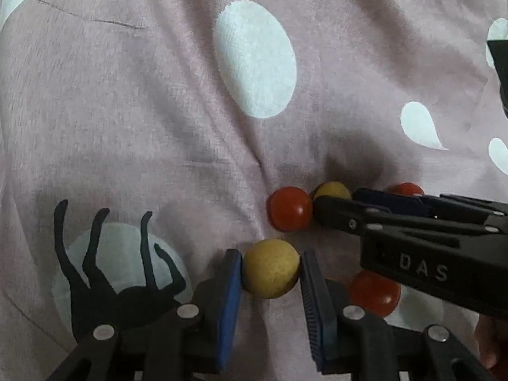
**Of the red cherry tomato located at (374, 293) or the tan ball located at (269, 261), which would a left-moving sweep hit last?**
the tan ball

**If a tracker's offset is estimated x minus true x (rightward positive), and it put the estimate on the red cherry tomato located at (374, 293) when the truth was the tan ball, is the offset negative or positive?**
positive

